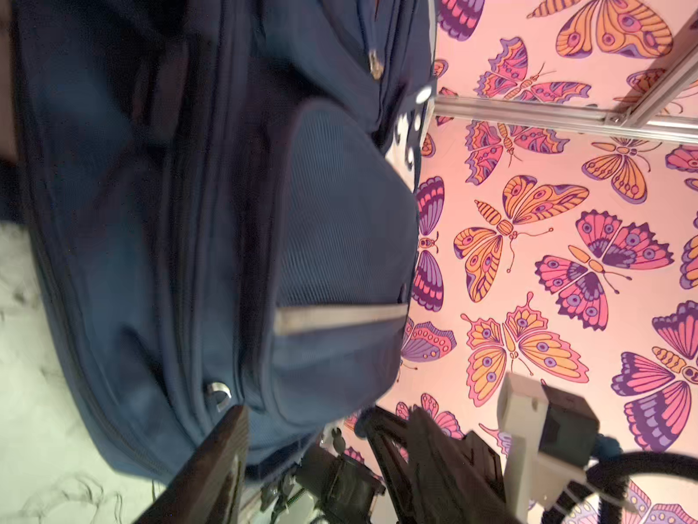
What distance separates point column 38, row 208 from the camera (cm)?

9.8 cm or so.

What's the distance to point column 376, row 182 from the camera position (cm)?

Around 18.8 cm.

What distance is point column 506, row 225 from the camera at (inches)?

Close to 29.0 in.

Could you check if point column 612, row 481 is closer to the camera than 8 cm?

no

